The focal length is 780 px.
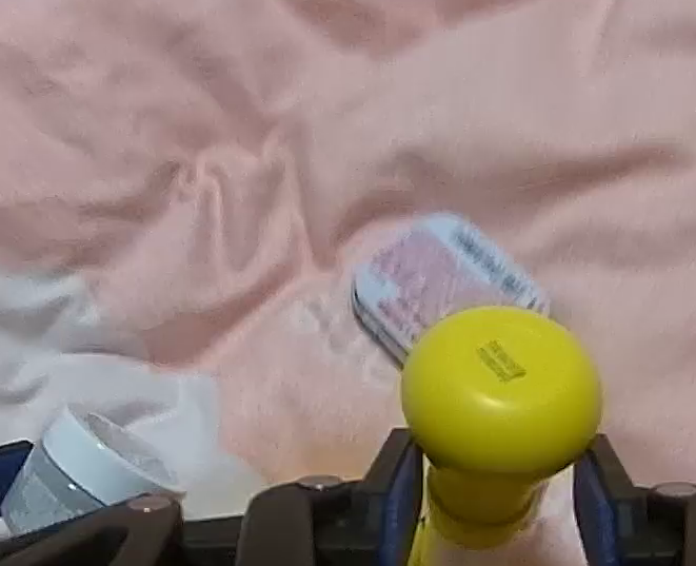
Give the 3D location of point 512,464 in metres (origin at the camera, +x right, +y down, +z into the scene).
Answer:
(0.026, 0.029, 0.122)

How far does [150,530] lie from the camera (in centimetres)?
8.7

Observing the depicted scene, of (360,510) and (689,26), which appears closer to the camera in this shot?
(360,510)

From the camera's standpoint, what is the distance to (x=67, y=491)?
6.85 inches

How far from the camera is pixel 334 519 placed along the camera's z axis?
0.336ft

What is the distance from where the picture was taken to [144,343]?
278 millimetres

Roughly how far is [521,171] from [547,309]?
0.054m

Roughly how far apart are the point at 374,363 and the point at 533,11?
0.539ft

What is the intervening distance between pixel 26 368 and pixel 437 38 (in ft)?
0.681

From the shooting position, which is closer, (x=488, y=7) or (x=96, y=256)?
(x=96, y=256)

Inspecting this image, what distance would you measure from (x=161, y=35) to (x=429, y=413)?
0.768ft

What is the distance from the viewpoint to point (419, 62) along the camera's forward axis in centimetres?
31.1

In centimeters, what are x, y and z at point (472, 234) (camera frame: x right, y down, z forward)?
(4.2, -1.6, 26.5)

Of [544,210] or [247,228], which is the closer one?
[544,210]

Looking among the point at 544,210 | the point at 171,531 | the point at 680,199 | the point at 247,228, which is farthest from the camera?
the point at 247,228

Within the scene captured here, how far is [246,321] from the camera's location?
287 mm

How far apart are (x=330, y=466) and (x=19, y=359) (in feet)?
0.382

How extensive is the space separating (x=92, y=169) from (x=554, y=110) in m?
0.172

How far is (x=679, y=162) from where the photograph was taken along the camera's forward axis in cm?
25.0

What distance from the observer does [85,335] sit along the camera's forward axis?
0.272 meters

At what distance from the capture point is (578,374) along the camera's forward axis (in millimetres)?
127

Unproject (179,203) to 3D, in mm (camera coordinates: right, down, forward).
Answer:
(-65, -29, 297)

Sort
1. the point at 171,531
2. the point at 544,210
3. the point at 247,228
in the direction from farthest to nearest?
the point at 247,228
the point at 544,210
the point at 171,531
